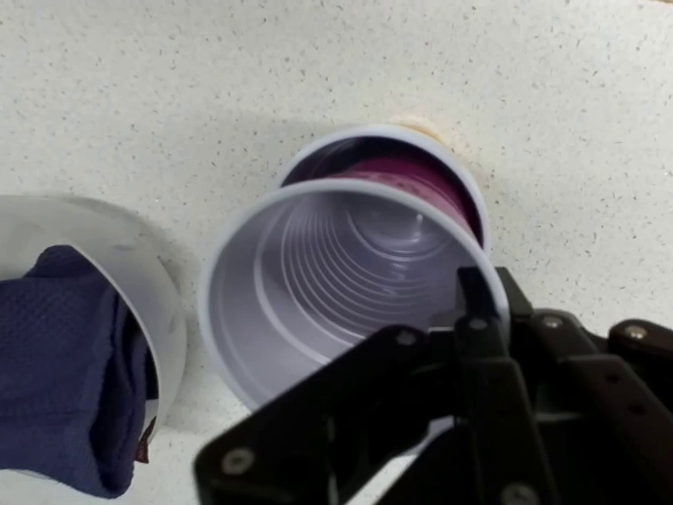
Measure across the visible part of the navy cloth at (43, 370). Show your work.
True span ≈ 14.1 cm
Opposite edges: (43, 252), (43, 474)
Apparent span = 474 − 252 = 222 px
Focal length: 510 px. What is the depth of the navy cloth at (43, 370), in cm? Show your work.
Distance = focal length × true span / apparent span = 510 × 14.1 / 222 = 32.4 cm
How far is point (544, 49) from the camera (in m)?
0.29
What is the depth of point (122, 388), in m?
0.33
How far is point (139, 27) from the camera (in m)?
0.33
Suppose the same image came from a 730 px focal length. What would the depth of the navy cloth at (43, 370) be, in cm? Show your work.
Distance = focal length × true span / apparent span = 730 × 14.1 / 222 = 46.4 cm
